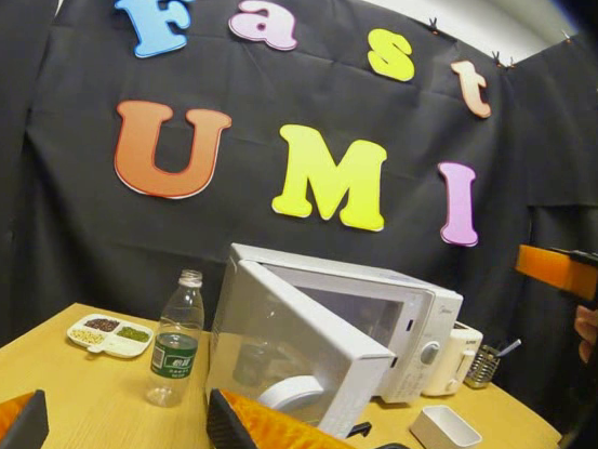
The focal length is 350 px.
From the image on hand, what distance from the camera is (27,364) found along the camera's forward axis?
0.338 m

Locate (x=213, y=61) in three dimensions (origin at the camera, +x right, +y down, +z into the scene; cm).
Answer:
(-19.5, -53.4, 88.2)

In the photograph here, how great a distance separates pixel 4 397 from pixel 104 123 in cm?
77.3

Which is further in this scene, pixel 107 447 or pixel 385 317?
pixel 385 317

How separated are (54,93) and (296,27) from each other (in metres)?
0.786

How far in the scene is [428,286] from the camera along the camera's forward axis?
0.576 meters

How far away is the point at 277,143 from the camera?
36.83 inches

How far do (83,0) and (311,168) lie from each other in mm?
921

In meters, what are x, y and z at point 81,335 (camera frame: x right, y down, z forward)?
(-0.358, 0.223, 0.476)

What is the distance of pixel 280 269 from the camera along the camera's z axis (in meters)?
0.478

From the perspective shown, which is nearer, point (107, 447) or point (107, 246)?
point (107, 447)

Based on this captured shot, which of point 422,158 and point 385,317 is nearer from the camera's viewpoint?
point 385,317

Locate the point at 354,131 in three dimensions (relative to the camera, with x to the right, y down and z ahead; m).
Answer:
(0.187, -0.308, 1.017)

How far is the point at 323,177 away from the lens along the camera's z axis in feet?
3.197

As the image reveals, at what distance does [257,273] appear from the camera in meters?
0.401

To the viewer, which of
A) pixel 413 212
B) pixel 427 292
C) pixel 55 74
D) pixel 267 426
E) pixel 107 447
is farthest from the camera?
pixel 413 212

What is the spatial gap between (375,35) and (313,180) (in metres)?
0.699

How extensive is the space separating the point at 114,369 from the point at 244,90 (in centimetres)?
84.9

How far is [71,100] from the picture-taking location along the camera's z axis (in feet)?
2.345

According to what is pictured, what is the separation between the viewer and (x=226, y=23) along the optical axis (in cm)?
90.0

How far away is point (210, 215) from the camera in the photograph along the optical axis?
86.1 cm

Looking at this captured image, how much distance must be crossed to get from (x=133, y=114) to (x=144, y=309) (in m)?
0.593

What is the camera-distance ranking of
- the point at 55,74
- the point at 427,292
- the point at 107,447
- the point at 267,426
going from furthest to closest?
1. the point at 55,74
2. the point at 427,292
3. the point at 107,447
4. the point at 267,426
